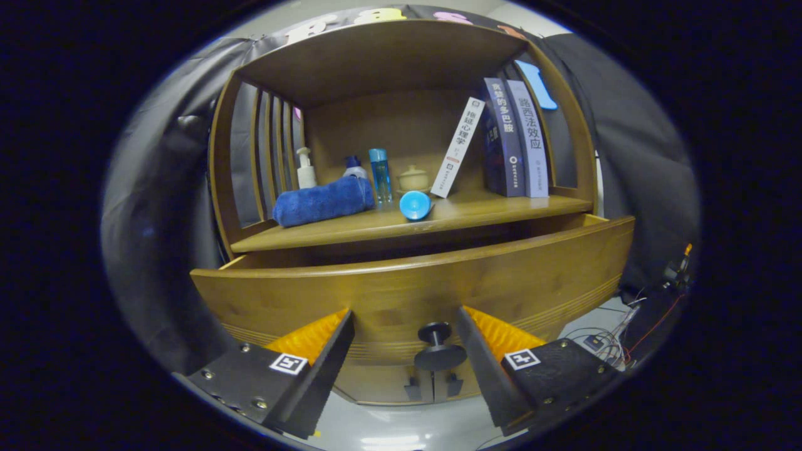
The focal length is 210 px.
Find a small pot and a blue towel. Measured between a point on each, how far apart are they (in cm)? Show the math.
Small pot: at (413, 180), depth ≈ 43.0 cm
Blue towel: at (338, 199), depth ≈ 31.3 cm
Offset across the image ≈ 14.3 cm
Depth offset = 43.0 - 31.3 = 11.7 cm
Distance = √(offset across the image² + depth offset²) = √(14.3² + 11.7²) = 18.5 cm
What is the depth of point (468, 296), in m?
0.14
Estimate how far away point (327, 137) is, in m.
0.49
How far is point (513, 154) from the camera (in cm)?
28.9
